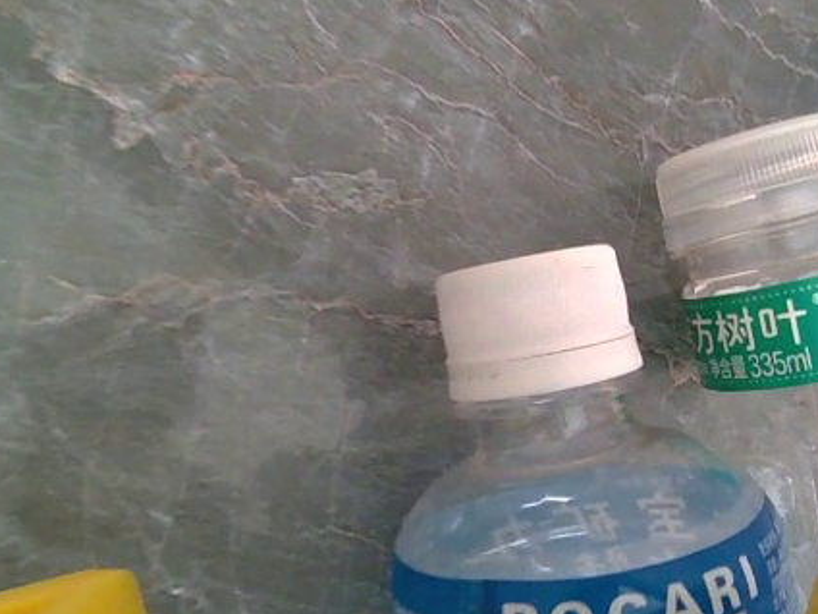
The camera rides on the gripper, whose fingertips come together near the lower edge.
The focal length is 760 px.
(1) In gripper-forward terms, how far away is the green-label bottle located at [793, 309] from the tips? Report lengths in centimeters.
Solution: 5.4 cm.
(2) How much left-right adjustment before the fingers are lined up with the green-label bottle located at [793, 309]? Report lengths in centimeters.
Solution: Right 5.7 cm.
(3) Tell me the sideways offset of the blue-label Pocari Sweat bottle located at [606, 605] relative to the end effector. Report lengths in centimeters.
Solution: Right 1.7 cm.
